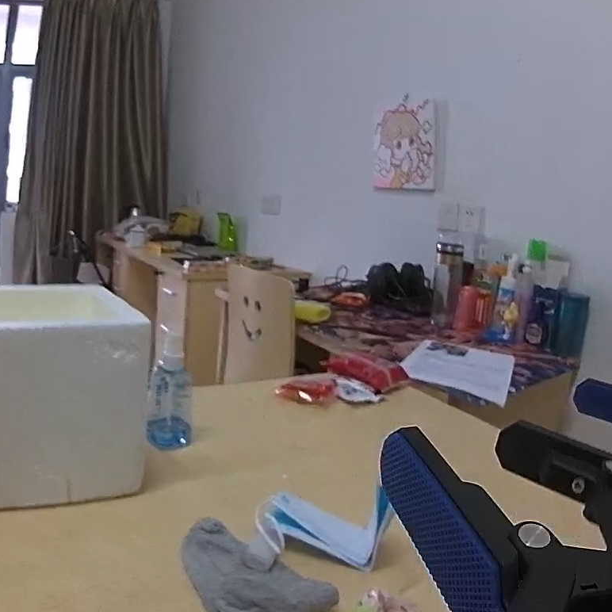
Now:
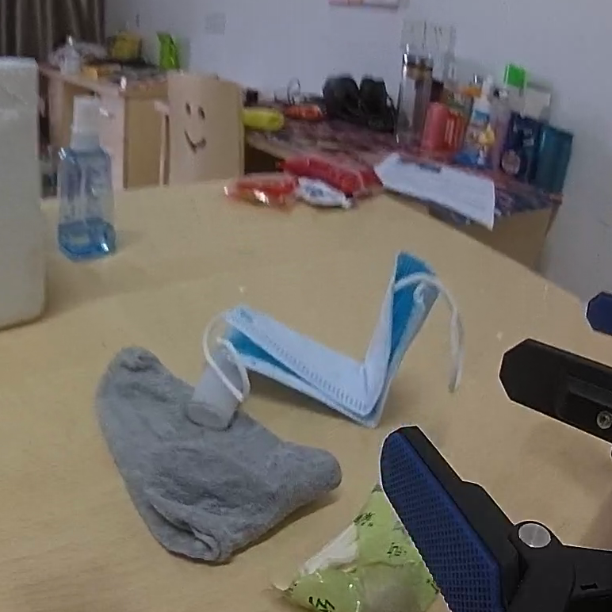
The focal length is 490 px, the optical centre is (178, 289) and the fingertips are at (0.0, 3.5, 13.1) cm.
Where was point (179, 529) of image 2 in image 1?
out of view
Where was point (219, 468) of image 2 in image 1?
[262, 590]
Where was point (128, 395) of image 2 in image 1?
[204, 548]
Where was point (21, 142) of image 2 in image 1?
[138, 372]
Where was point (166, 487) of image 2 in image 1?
[228, 600]
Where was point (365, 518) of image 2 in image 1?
out of view
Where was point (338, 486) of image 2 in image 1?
[336, 604]
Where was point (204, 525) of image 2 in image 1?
out of view
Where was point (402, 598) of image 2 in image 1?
out of view
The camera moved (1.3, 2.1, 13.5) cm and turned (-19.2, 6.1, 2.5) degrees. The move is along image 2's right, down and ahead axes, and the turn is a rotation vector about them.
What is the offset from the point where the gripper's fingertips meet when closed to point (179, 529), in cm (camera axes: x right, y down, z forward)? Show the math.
Same point in image 1: out of view, so can't triangulate
Estimated depth ≈ 17.5 cm
Right of the camera ≈ 0.1 cm
Down from the camera ≈ 9.4 cm
From the fingertips = (right, down, depth) - fingertips = (0.1, 9.4, 17.5) - (0.0, 3.5, 13.1) = (0.1, 5.9, 4.4) cm
Between the fingers? no
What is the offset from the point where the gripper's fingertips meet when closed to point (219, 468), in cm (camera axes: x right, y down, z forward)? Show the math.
Same point in image 1: (262, 590)
Lens distortion: too large to triangulate
Estimated depth ≈ 18.1 cm
Right of the camera ≈ 1.6 cm
Down from the camera ≈ 7.0 cm
From the fingertips = (right, down, depth) - fingertips = (1.6, 7.0, 18.1) - (0.0, 3.5, 13.1) = (1.6, 3.5, 5.0) cm
Between the fingers? no
